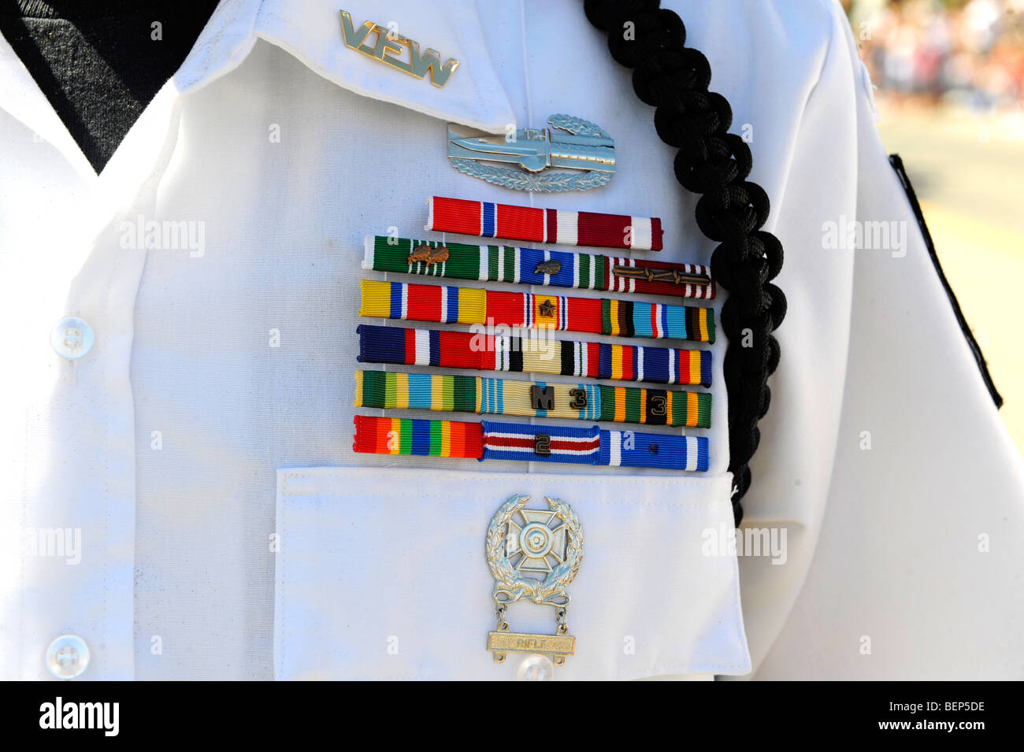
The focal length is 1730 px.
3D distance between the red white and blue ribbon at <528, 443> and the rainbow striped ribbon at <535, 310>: 4.0 centimetres
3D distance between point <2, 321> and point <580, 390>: 16.9 centimetres
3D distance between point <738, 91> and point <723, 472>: 12.4 centimetres
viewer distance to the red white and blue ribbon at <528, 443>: 50.8 centimetres
